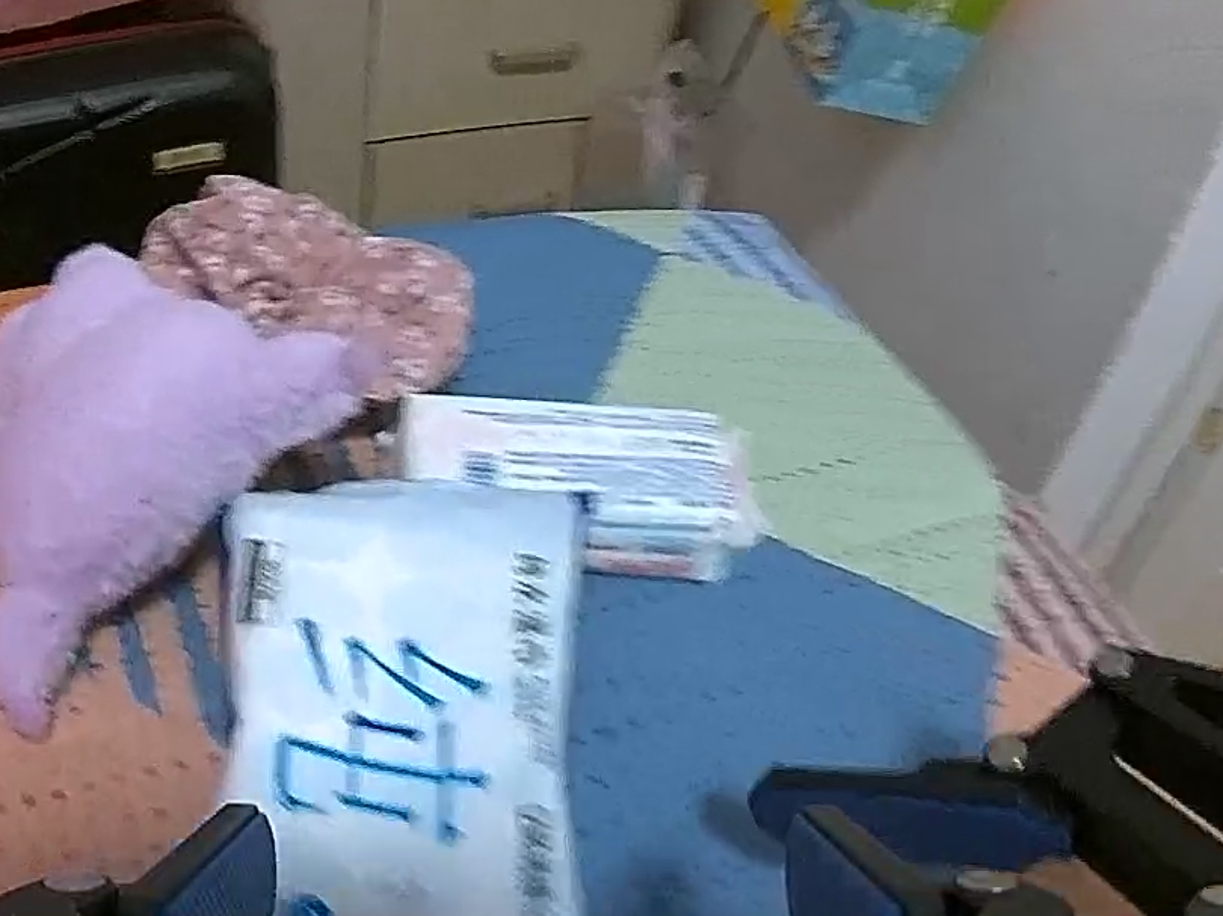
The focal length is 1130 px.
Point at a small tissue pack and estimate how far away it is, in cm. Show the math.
Pixel: (583, 464)
Edges: (399, 474), (753, 500)
Size in pixels = sqrt((753 - 399)**2 + (500 - 474)**2) = 355 px
Actual size ~ 8.4 cm
Distance = focal length * actual size / size in pixels = 1130 * 8.4 / 355 = 26.7 cm
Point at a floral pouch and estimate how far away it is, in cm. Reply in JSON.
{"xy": [311, 267], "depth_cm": 28.9}
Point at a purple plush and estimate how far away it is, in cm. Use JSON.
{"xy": [123, 448], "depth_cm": 21.8}
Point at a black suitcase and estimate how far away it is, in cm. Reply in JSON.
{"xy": [40, 139], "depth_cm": 69.5}
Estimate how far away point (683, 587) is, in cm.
27.2
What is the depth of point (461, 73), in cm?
106.4
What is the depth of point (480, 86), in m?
1.087
